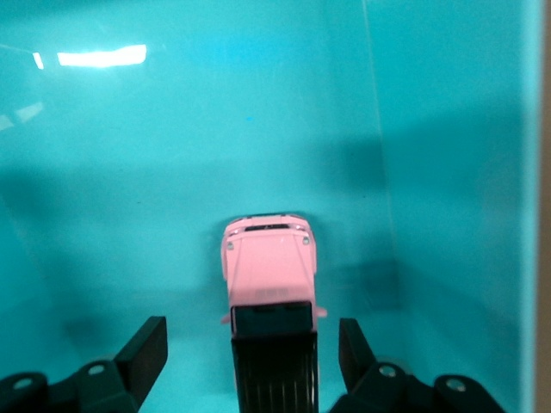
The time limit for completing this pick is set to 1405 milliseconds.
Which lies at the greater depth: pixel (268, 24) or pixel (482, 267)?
Pixel (268, 24).
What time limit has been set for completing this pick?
The time limit for completing this pick is 1405 milliseconds.
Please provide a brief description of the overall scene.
The view looks down onto a smooth, glossy turquoise surface with a raised side on the right and bright reflections at the upper left. A toy vehicle with a pink front and a black rear section lies near the lower centre. Two black gripper fingers are visible at the bottom, one on each side of the toy.
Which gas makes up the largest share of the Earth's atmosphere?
Nitrogen.
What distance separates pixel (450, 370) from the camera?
6.9 in.
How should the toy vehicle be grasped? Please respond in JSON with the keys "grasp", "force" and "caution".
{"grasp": "close the fingers on the two long sides of the body", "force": "gentle", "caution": "avoid pressing on the protruding side mirrors"}
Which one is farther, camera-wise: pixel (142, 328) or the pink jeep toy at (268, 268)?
The pink jeep toy at (268, 268).
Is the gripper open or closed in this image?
It is open.
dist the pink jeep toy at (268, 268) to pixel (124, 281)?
4.0 in.
